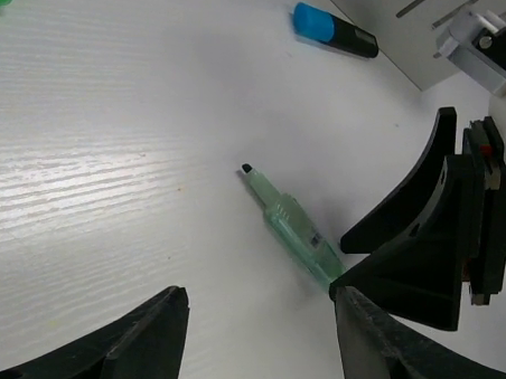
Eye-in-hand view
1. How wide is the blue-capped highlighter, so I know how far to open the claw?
about 2.4 cm
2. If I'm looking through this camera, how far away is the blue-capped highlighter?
about 35.6 cm
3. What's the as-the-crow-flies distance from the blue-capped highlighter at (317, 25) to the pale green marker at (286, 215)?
about 17.5 cm
